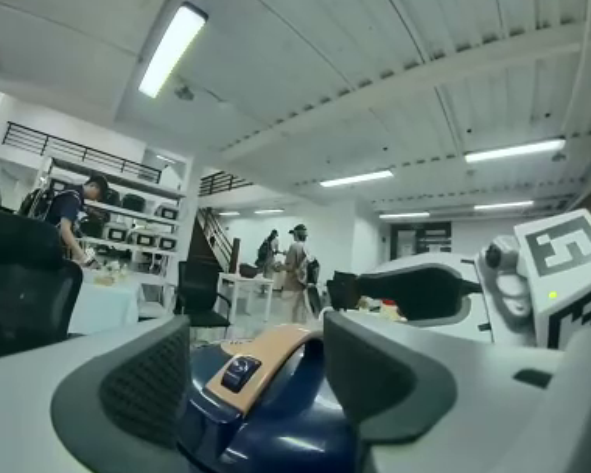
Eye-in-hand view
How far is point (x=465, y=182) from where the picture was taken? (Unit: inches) 157.5
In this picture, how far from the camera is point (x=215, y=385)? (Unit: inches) 6.7
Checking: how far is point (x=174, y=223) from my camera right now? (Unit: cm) 293.9
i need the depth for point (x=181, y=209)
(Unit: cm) 310.2
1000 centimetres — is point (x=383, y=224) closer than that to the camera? yes
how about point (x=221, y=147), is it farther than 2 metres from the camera yes
